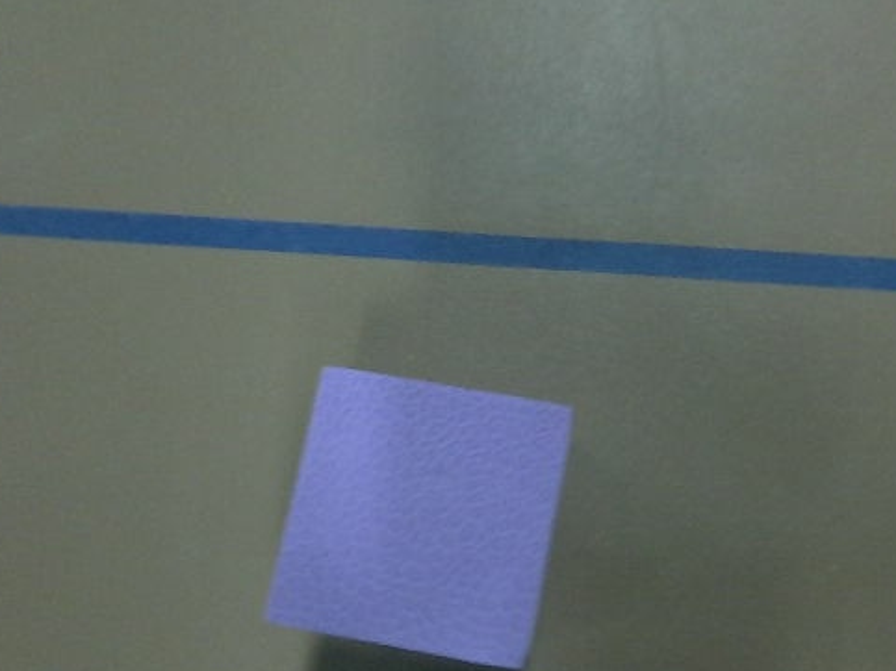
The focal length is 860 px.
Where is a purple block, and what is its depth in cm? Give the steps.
Pixel: (418, 529)
Endpoints: (395, 645), (445, 386)
Apparent size = √((445 - 395)² + (645 - 386)²) = 264 px
Physical size ≈ 6.0 cm
Depth = focal length × physical size / apparent size = 860 × 6.0 / 264 = 19.5 cm
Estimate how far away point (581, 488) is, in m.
0.26
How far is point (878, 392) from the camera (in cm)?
25.4
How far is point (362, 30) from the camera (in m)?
0.28
